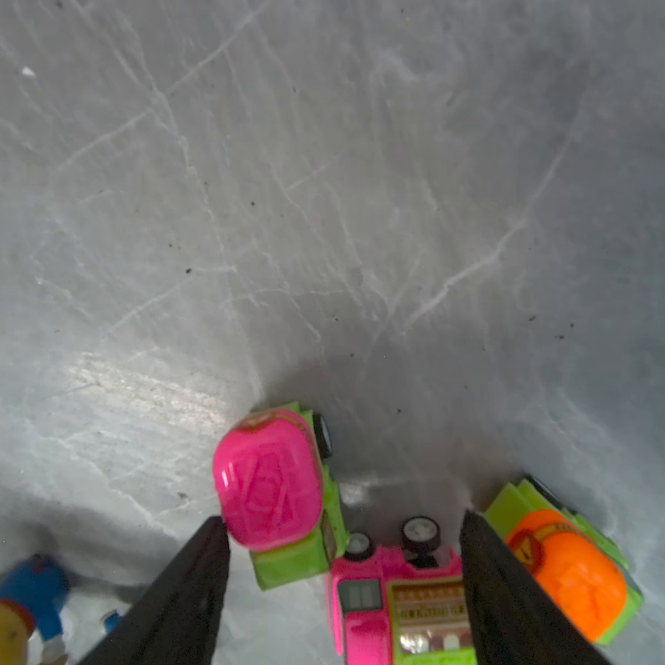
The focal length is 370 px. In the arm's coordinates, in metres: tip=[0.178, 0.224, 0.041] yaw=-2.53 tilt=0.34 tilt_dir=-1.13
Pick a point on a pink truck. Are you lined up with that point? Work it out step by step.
Pink truck: pixel (396, 610)
Going straight down, the gripper lands at: (343, 485)
Error right in the picture ≈ 0.014 m
Error up in the picture ≈ -0.026 m
Picture right, in the arm's axes = (cos(yaw), sin(yaw)) = (cos(-2.53), sin(-2.53)) = (-0.819, -0.574)
Picture up, in the arm's axes = (-sin(yaw), cos(yaw)) = (0.574, -0.819)
Move = error right · picture right + error up · picture up = 0.014 · (-0.819, -0.574) + (-0.026) · (0.574, -0.819) = (-0.026, 0.013) m
New position = tip + move = (0.178, 0.224) + (-0.026, 0.013) = (0.152, 0.237) m
Distance to move = √((-0.026)² + 0.013²) = 0.029 m
Lined up (within 0.02 m)? 0.029 ≥ 0.02, so no
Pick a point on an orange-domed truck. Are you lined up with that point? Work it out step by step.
Orange-domed truck: pixel (573, 576)
Going straight down, the gripper lands at: (343, 485)
Error right in the picture ≈ 0.060 m
Error up in the picture ≈ -0.012 m
Picture right, in the arm's axes = (cos(yaw), sin(yaw)) = (cos(-2.53), sin(-2.53)) = (-0.819, -0.574)
Picture up, in the arm's axes = (-sin(yaw), cos(yaw)) = (0.574, -0.819)
Move = error right · picture right + error up · picture up = 0.060 · (-0.819, -0.574) + (-0.012) · (0.574, -0.819) = (-0.056, -0.025) m
New position = tip + move = (0.178, 0.224) + (-0.056, -0.025) = (0.122, 0.199) m
Distance to move = √((-0.056)² + (-0.025)²) = 0.061 m
Lined up (within 0.02 m)? 0.061 ≥ 0.02, so no
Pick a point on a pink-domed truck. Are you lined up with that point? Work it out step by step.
Pink-domed truck: pixel (275, 494)
Going straight down, the gripper lands at: (343, 485)
Error right in the picture ≈ -0.019 m
Error up in the picture ≈ 0.012 m (as if seen from straight overhead; perspective puts the point's pixel below the landing spot)
Picture right, in the arm's axes = (cos(yaw), sin(yaw)) = (cos(-2.53), sin(-2.53)) = (-0.819, -0.574)
Picture up, in the arm's axes = (-sin(yaw), cos(yaw)) = (0.574, -0.819)
Move = error right · picture right + error up · picture up = -0.019 · (-0.819, -0.574) + 0.012 · (0.574, -0.819) = (0.022, 0.001) m
New position = tip + move = (0.178, 0.224) + (0.022, 0.001) = (0.200, 0.225) m
Distance to move = √(0.022² + 0.001²) = 0.022 m
Lined up (within 0.02 m)? 0.022 ≥ 0.02, so no
